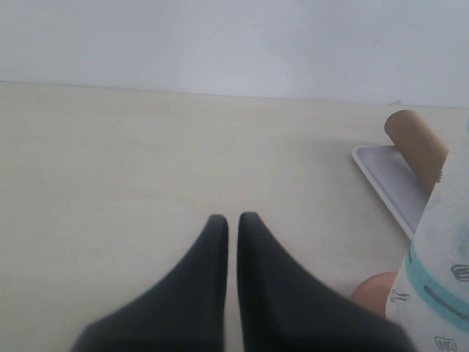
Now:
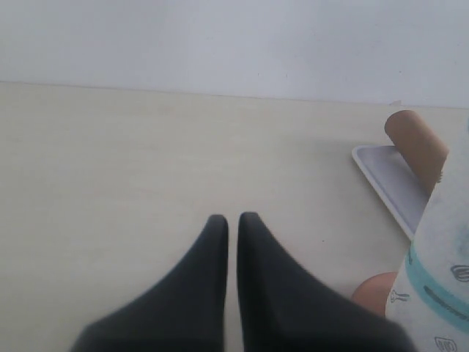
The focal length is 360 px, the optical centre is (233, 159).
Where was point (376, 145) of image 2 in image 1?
[376, 145]
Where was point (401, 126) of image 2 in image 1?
[402, 126]
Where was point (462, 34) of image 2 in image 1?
[462, 33]
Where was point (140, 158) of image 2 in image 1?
[140, 158]
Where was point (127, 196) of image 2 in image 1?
[126, 196]
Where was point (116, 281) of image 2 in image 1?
[115, 281]
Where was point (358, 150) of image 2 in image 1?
[358, 150]
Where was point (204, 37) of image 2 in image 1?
[203, 38]
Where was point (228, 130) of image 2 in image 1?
[228, 131]
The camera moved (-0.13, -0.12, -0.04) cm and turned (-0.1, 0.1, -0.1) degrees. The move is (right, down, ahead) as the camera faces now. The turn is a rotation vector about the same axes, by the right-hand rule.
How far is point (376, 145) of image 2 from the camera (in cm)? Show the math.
In image 1: (376, 145)
Lens distortion: small
With the camera's turn undone = (376, 145) rotated by (0.1, -0.1, 0.1) degrees = (375, 145)
Disparity in x = 375 - 376 = -1 px, too small to triangulate
Depth by eye ~ 54.7 cm
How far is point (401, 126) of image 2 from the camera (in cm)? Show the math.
In image 1: (402, 126)
Lens distortion: small
With the camera's turn undone = (402, 126) rotated by (0.1, -0.1, 0.1) degrees = (401, 126)
Disparity in x = 401 - 401 = 0 px, too small to triangulate
Depth by eye ~ 49.7 cm
